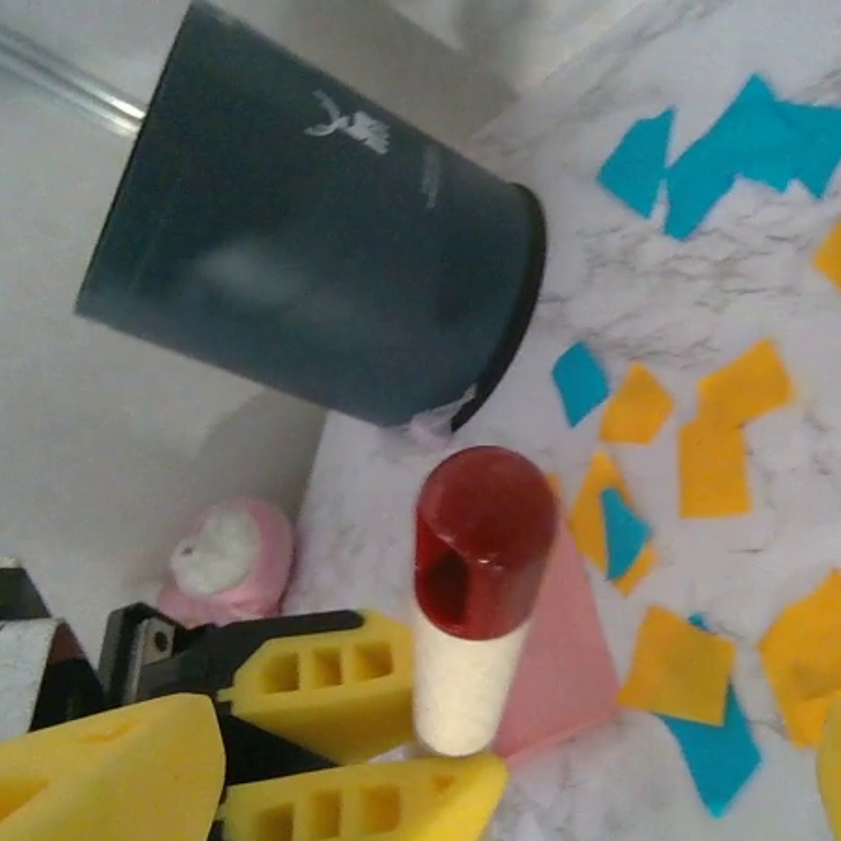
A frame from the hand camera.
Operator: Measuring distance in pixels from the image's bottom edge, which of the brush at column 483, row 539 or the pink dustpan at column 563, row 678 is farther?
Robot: the brush
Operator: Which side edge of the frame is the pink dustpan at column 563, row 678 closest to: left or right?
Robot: right
